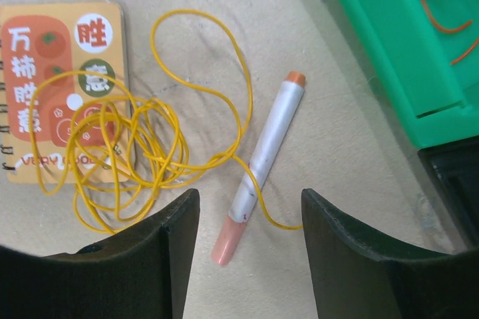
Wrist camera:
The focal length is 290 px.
From the camera's view, is the claim 'the pink cap at [232, 228] is not right of the notebook' mistaken? yes
Were the pink cap at [232, 228] and the notebook swapped, would the camera then see the pink cap at [232, 228] to the right or left of the notebook? left
